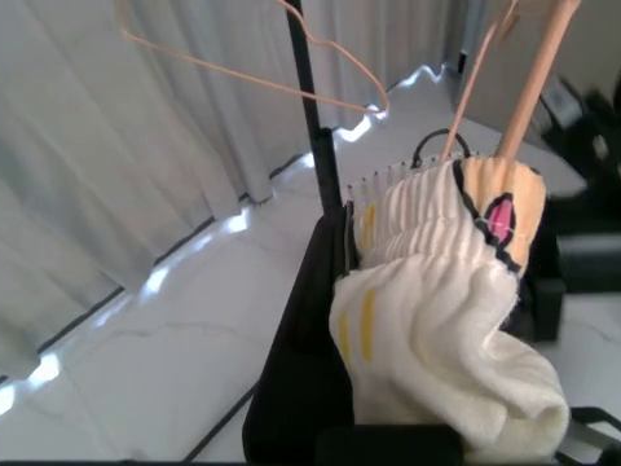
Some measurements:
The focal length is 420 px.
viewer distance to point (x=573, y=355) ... 1.17 m
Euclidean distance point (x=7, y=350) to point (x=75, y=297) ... 0.23 m
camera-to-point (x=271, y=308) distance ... 1.39 m
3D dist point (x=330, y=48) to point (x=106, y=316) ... 1.20 m
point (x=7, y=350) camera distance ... 1.28 m
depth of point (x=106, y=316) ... 1.45 m
